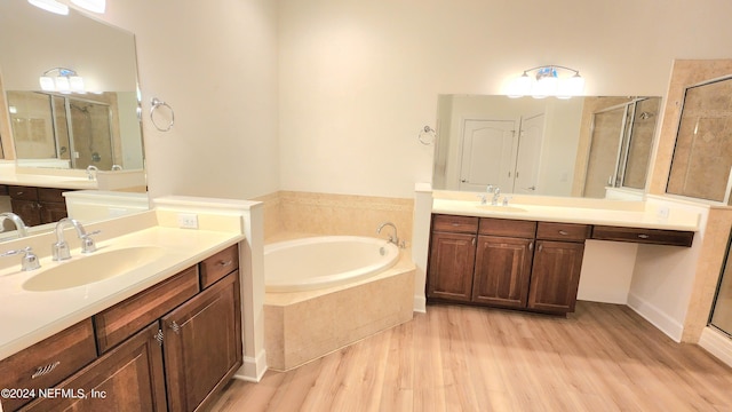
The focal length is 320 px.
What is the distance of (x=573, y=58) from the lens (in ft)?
8.85

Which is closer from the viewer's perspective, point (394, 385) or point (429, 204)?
point (394, 385)

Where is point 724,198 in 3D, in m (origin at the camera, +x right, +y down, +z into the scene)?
(2.52, -0.05, 2.24)

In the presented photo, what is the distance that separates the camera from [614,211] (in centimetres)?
281

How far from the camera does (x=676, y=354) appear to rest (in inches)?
86.7

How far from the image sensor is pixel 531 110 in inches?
111

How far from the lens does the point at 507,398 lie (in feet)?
5.84

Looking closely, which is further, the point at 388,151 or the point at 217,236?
the point at 388,151

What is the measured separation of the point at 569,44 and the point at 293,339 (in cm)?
315

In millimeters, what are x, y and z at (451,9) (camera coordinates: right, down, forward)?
(740, -1703, 2770)

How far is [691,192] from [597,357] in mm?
1571

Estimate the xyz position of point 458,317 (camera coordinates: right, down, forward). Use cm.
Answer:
(76, 92, 263)

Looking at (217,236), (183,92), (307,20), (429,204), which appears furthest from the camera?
(307,20)

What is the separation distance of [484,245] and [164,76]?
2491 mm

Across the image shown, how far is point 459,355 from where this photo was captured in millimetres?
2146

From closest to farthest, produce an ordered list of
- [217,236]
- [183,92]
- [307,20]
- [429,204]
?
1. [217,236]
2. [183,92]
3. [429,204]
4. [307,20]

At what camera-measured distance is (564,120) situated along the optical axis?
2.79m

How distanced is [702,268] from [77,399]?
11.4 ft

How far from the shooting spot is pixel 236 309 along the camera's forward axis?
1.74 metres

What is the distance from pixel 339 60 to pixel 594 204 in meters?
2.68

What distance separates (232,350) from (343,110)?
2248 millimetres

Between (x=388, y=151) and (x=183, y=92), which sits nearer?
(x=183, y=92)

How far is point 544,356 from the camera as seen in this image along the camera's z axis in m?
2.15
